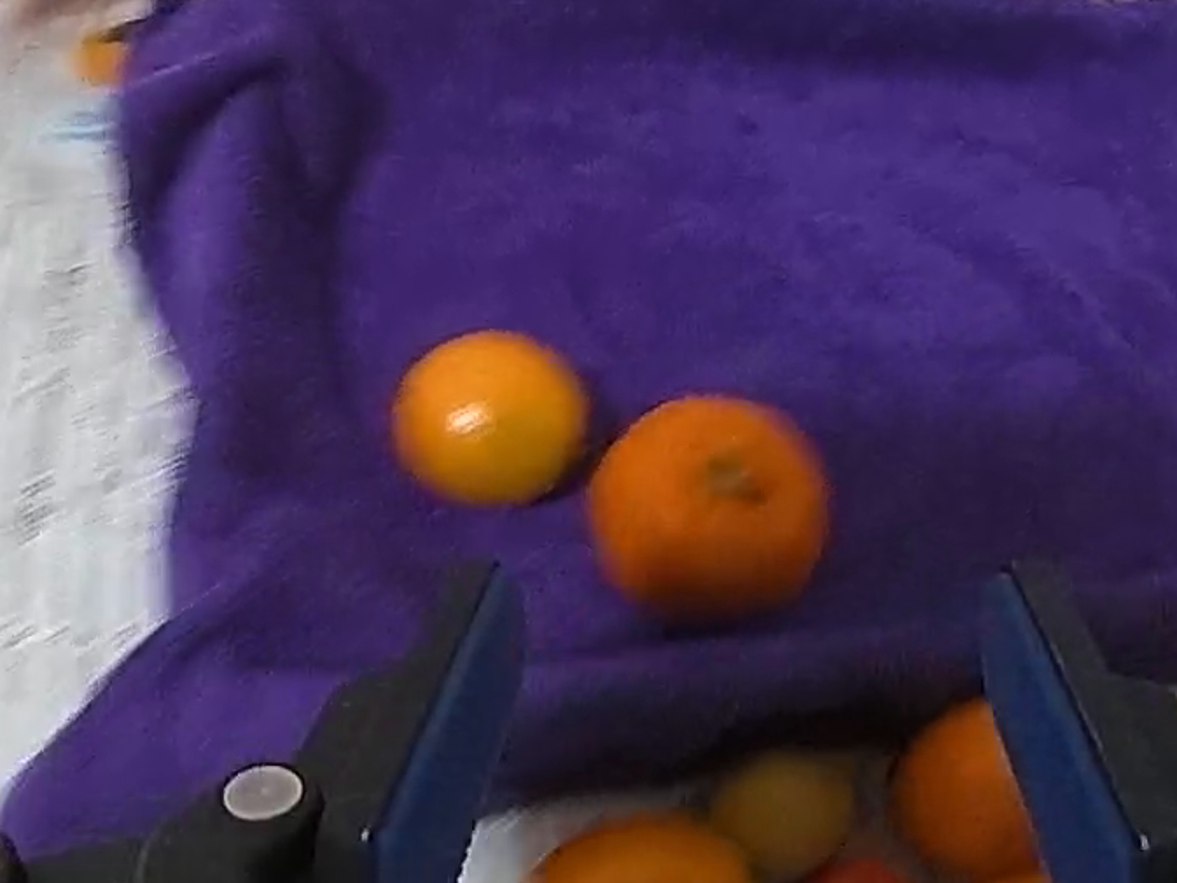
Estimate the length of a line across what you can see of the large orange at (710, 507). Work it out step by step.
Physical size ≈ 4.3 cm
Endpoints: (588, 507), (828, 507)
Size in pixels = 828 - 588 = 240 px
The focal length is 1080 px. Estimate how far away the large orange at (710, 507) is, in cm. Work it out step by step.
Distance from the camera = focal length × physical size / size in pixels = 1080 × 4.3 / 240 = 19.4 cm
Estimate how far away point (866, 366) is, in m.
0.26
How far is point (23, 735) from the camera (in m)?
0.15
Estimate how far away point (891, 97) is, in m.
0.33
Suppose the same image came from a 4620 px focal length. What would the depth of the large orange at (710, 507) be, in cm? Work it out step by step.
Distance from the camera = focal length × physical size / size in pixels = 4620 × 4.3 / 240 = 82.8 cm
